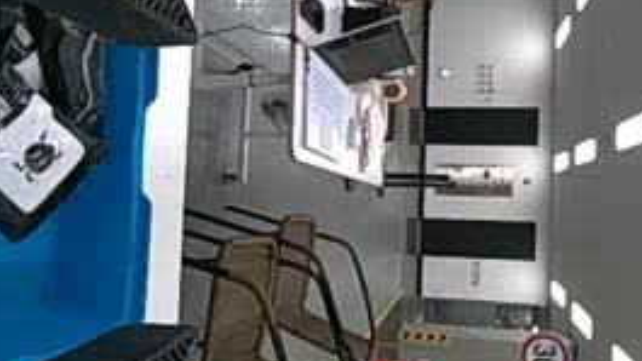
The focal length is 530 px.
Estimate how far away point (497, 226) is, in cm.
832.2
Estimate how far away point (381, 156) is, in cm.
222.6
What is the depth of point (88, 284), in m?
0.431
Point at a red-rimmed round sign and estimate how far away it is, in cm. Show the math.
Position in the image: (546, 357)
Opposite edges: (519, 358), (572, 358)
Apparent span = 572 − 519 = 53 px
True span ≈ 47.0 cm
Distance from the camera = focal length × true span / apparent span = 530 × 47.0 / 53 = 470.0 cm
